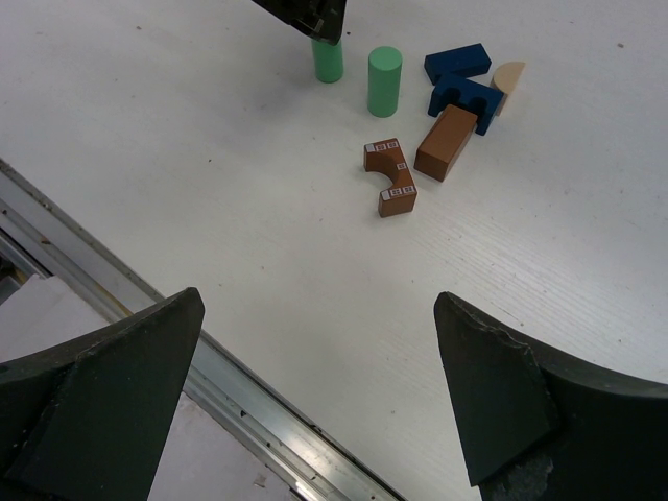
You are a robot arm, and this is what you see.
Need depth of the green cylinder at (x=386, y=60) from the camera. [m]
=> 0.351 m from the camera.
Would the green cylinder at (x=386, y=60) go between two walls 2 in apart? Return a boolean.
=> True
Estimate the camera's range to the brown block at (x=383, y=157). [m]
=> 0.355 m, roughly.
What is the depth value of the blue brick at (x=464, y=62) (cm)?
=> That's 40.5 cm.
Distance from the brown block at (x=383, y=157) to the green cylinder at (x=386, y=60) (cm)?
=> Somewhere around 8.4 cm.
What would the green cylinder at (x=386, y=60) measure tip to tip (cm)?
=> I'd say 6.4 cm.
